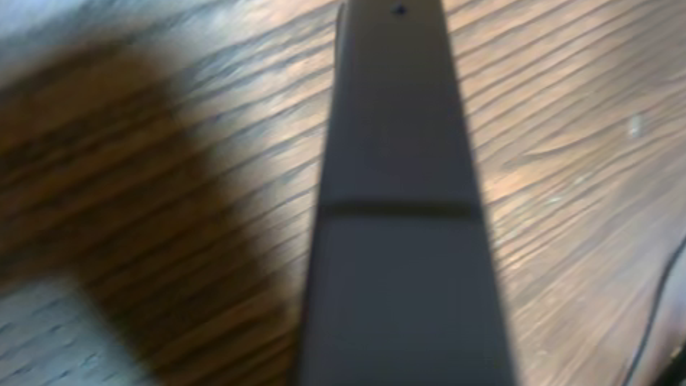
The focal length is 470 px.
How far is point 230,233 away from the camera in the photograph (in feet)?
0.372

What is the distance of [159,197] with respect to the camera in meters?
0.100

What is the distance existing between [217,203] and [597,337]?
12.18 inches

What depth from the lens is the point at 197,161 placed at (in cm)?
10.3

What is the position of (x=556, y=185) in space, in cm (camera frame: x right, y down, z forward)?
(9.8, -0.3, 21.3)

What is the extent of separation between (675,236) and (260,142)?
0.388 m

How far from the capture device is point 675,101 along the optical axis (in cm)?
27.9

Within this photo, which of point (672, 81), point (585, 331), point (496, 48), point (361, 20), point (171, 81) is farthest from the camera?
point (585, 331)

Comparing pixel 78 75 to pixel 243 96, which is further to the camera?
pixel 243 96

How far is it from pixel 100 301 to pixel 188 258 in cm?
2.0

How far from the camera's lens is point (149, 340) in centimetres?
10.8

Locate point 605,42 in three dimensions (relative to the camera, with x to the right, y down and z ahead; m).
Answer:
(0.115, -0.066, 0.204)

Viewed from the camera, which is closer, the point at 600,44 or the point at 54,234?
the point at 54,234

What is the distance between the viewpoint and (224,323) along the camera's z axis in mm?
119

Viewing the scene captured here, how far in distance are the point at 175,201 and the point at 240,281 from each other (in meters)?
0.028

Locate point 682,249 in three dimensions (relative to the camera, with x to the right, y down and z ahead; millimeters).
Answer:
(294, 49, 394)

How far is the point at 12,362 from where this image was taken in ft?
0.299

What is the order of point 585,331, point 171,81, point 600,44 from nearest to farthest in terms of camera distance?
point 171,81 < point 600,44 < point 585,331

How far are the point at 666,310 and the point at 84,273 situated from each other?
49.5 cm

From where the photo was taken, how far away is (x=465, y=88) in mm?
153

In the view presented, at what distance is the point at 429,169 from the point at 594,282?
272mm

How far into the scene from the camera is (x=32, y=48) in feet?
0.264
